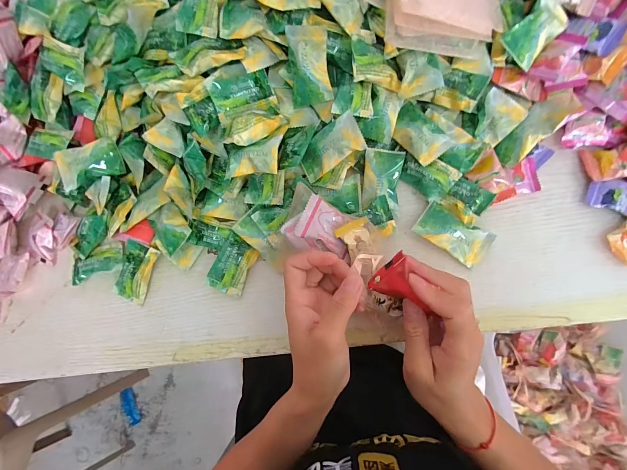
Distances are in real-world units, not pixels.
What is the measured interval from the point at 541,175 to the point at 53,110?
20.80 inches

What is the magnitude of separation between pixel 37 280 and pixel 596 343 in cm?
123.1

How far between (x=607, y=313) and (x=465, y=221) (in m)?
0.16

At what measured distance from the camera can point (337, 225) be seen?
0.931 feet

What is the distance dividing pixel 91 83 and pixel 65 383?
1.33 m

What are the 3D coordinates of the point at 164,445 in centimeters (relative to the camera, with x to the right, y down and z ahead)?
(-53.9, 76.1, 109.2)

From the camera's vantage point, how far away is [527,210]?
30.4 centimetres

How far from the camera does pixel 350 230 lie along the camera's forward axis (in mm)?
287

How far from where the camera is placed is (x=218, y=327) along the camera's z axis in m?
0.33

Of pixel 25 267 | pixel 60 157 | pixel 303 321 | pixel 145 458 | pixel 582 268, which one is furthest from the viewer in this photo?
pixel 145 458

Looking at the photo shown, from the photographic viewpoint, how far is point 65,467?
1.11 metres

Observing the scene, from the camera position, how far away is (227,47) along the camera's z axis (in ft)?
0.96

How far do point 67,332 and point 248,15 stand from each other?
40.0 centimetres

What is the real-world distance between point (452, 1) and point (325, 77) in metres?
0.12

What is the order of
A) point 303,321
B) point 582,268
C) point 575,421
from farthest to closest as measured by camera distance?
1. point 575,421
2. point 582,268
3. point 303,321

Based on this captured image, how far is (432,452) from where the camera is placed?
0.891 feet

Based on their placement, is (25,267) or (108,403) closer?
(25,267)

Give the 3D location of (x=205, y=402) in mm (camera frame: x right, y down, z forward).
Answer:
(-388, 605, 1088)

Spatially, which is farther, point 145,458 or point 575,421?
point 145,458

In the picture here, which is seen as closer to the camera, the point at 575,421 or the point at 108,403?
the point at 575,421

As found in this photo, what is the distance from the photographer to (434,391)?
0.24 metres

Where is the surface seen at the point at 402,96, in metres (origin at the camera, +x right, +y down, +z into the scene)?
(0.089, -0.139, 0.302)

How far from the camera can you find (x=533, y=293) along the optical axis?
0.974 feet
